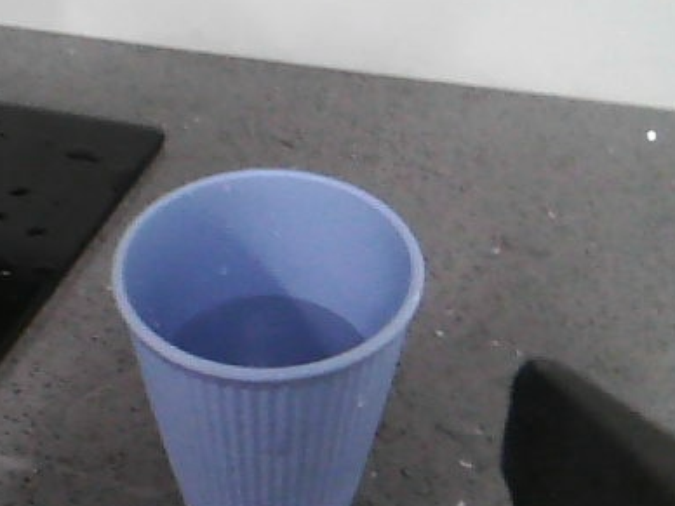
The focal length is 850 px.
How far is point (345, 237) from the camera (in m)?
0.257
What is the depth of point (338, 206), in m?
0.258
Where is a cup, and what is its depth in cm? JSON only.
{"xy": [268, 286], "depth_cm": 27.6}
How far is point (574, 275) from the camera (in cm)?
37.4
